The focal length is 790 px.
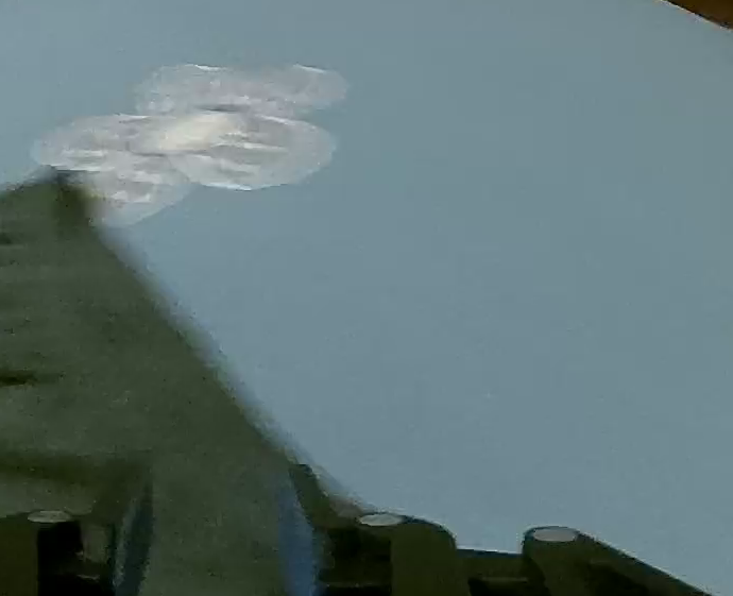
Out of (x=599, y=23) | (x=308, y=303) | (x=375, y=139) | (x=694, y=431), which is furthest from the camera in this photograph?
(x=599, y=23)

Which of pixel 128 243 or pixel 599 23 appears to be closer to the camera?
pixel 128 243

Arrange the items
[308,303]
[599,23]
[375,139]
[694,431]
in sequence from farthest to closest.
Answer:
[599,23] > [375,139] > [308,303] > [694,431]

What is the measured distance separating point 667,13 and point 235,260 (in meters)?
0.312

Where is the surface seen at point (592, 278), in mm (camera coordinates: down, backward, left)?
(-7, -290, -85)

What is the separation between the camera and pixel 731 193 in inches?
12.41

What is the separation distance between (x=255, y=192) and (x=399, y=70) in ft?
0.397

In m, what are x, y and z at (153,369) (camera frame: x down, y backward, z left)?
(0.024, -0.257, 0.070)

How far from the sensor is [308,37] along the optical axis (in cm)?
46.4

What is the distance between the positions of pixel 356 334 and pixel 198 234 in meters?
0.097

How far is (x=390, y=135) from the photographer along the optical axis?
375mm

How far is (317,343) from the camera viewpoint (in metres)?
0.282

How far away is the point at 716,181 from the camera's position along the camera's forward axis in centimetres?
32.3

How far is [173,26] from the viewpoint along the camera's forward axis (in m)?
0.510

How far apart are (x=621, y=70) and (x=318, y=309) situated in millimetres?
224

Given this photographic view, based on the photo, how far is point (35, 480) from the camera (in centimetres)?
23.4

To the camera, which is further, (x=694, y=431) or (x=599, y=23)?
(x=599, y=23)

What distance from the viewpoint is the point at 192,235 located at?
33.9 cm

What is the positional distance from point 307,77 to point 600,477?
28.3 cm

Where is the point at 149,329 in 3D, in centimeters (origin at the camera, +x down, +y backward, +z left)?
(1.1, -27.1, 7.6)

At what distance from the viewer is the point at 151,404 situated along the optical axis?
0.245 meters

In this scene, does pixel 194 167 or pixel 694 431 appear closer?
pixel 694 431

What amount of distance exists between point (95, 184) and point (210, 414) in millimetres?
185
